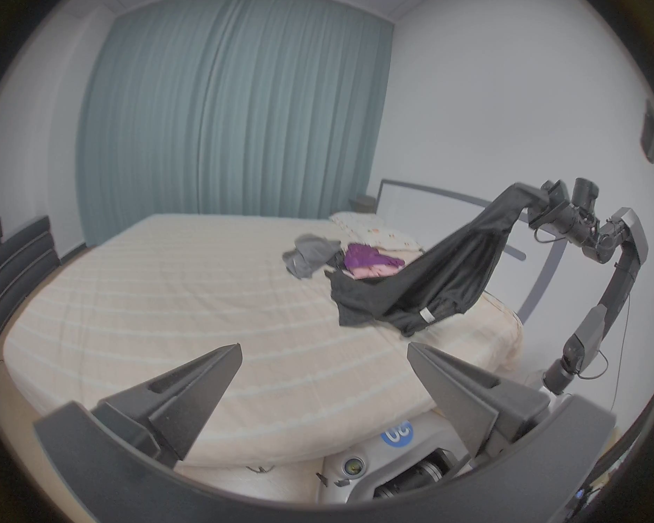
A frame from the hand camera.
What's the distance from my viewpoint to point (331, 110)? Reply in plain English.
Answer:
140.4 centimeters.
Which one is more in the foreground, point (432, 226) or point (225, 200)? Reply in plain English.
Answer:
point (432, 226)
How far away does point (281, 417) sit from the point where this was shot? Reply in plain English.
Answer:
It's roughly 24.8 centimeters from the lens.
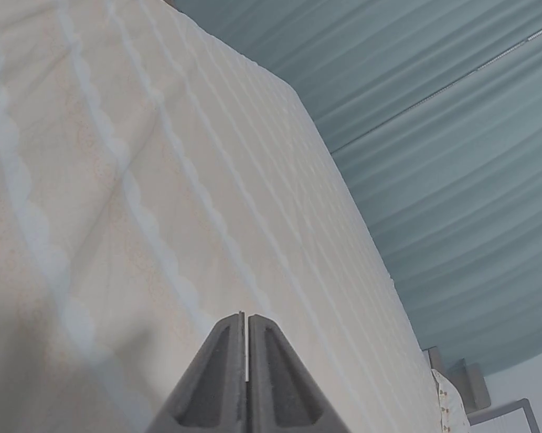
What's the distance from my viewpoint to point (400, 274)? Reply in plain English.
Answer:
139.4 centimeters.
Which one is more in the foreground, point (289, 225) or point (56, 202)? Reply in plain English.
Answer:
point (56, 202)
How far away does point (386, 143) sit from the point where this was shot? Reply in plain English.
Answer:
It's roughly 125.3 centimeters from the lens.
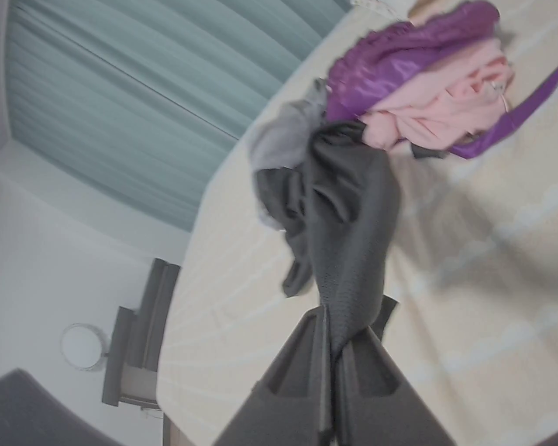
What's the distance from my viewpoint to point (153, 149)? Reply in plain English.
Answer:
186.3 centimeters.
Which one is more in the foreground, point (418, 252) or point (190, 157)? Reply in plain English.
Answer:
point (418, 252)
How far away does point (150, 223) sit from the point where this was shot? Reply in plain English.
Answer:
It's roughly 263.8 centimeters from the lens.
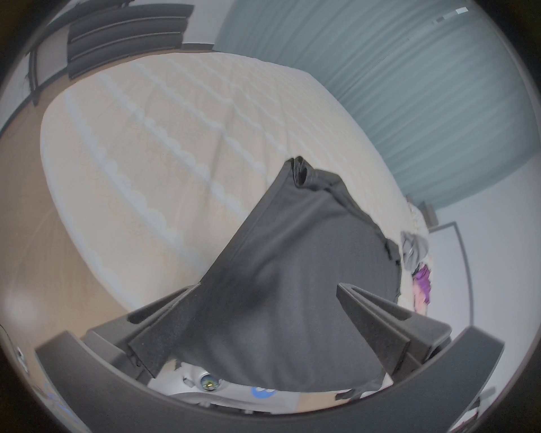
What's the distance from my viewpoint to point (329, 90)? Reply in plain English.
Answer:
105.9 centimeters.
Which one is more in the foreground, point (283, 119) or point (187, 113)? Reply in plain English.
Answer:
point (187, 113)
How far away does point (304, 211) sit from the point where this was shot? Reply in plain English.
Answer:
It's roughly 22.6 centimeters from the lens.
